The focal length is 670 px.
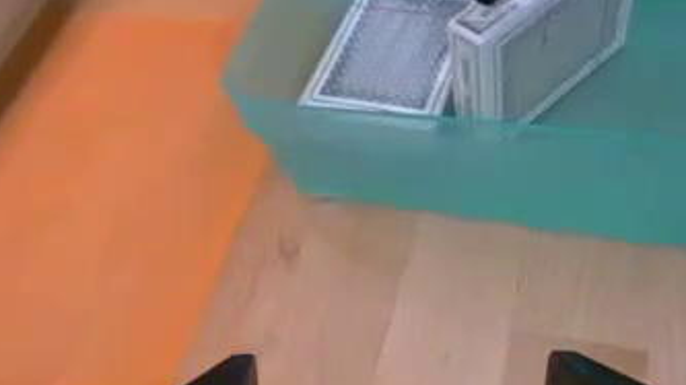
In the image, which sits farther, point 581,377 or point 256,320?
point 256,320

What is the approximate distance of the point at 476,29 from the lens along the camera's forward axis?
253 millimetres

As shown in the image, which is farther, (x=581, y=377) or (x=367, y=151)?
(x=367, y=151)

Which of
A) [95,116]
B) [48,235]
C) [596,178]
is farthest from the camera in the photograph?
[95,116]

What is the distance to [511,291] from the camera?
0.255 meters

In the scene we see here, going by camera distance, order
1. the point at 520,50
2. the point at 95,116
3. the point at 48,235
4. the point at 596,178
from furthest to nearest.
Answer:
the point at 95,116
the point at 48,235
the point at 520,50
the point at 596,178

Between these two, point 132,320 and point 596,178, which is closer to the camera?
point 596,178

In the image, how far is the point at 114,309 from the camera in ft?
0.932

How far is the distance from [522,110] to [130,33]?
0.768 ft

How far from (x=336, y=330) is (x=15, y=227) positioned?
0.578 feet

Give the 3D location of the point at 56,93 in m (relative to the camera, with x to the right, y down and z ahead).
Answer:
(-0.161, -0.055, 0.379)

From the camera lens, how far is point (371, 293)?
26.7 cm

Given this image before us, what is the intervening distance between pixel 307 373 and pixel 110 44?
24.5 cm

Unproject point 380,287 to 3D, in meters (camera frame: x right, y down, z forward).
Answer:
(0.015, 0.039, 0.267)

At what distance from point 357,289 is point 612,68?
0.154 metres

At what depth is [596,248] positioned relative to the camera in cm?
25.9

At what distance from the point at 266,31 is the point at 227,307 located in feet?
0.382

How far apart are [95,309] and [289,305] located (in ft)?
0.287

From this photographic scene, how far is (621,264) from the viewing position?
0.829ft

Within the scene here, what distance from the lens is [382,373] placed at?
0.805ft

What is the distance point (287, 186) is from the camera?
1.005 ft

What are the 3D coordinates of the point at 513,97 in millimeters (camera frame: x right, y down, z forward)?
(70, -38, 279)

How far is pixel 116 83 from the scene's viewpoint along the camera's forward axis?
1.231 ft
